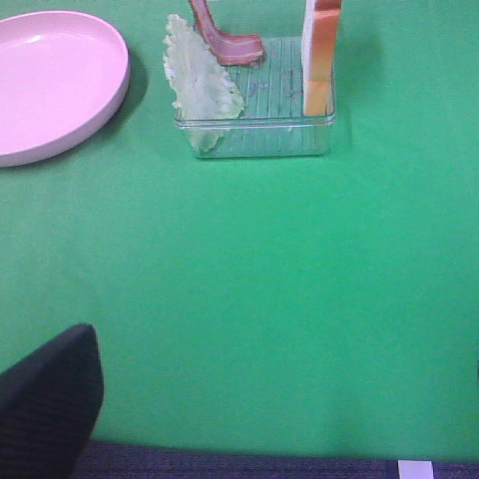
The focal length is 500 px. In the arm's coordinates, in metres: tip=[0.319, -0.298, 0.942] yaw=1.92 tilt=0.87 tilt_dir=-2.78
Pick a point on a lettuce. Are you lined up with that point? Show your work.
Lettuce: pixel (208, 95)
Going straight down, the gripper lands at: (279, 440)
Offset right in the image ≈ -0.064 m
Offset up in the image ≈ 0.291 m
Image right, in the arm's axes = (cos(yaw), sin(yaw)) = (cos(1.92), sin(1.92)) = (-0.342, 0.940)
Image up, in the arm's axes = (-sin(yaw), cos(yaw)) = (-0.940, -0.342)
Move = offset right × image right + offset up × image up = -0.064 × (-0.342, 0.940) + 0.291 × (-0.940, -0.342) = (-0.252, -0.160) m
New position = tip + move = (0.319, -0.298) + (-0.252, -0.160) = (0.067, -0.458) m
Length of the move = √((-0.252)² + (-0.160)²) = 0.299 m
Lined up (within 0.02 m)? 0.299 ≥ 0.02, so no
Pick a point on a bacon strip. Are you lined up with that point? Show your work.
Bacon strip: pixel (233, 49)
Going straight down, the gripper lands at: (279, 440)
Offset right in the image ≈ -0.046 m
Offset up in the image ≈ 0.369 m
Image right, in the arm's axes = (cos(yaw), sin(yaw)) = (cos(1.92), sin(1.92)) = (-0.342, 0.940)
Image up, in the arm's axes = (-sin(yaw), cos(yaw)) = (-0.940, -0.342)
Move = offset right × image right + offset up × image up = -0.046 × (-0.342, 0.940) + 0.369 × (-0.940, -0.342) = (-0.331, -0.169) m
New position = tip + move = (0.319, -0.298) + (-0.331, -0.169) = (-0.012, -0.467) m
Length of the move = √((-0.331)² + (-0.169)²) = 0.372 m
Lined up (within 0.02 m)? 0.372 ≥ 0.02, so no
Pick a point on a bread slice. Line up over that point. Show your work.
Bread slice: pixel (312, 84)
Going straight down, the gripper lands at: (279, 440)
Offset right in the image ≈ 0.025 m
Offset up in the image ≈ 0.248 m
Image right, in the arm's axes = (cos(yaw), sin(yaw)) = (cos(1.92), sin(1.92)) = (-0.342, 0.940)
Image up, in the arm's axes = (-sin(yaw), cos(yaw)) = (-0.940, -0.342)
Move = offset right × image right + offset up × image up = 0.025 × (-0.342, 0.940) + 0.248 × (-0.940, -0.342) = (-0.242, -0.061) m
New position = tip + move = (0.319, -0.298) + (-0.242, -0.061) = (0.077, -0.359) m
Length of the move = √((-0.242)² + (-0.061)²) = 0.250 m
Already lined up (within 0.02 m)? 0.250 ≥ 0.02, so no
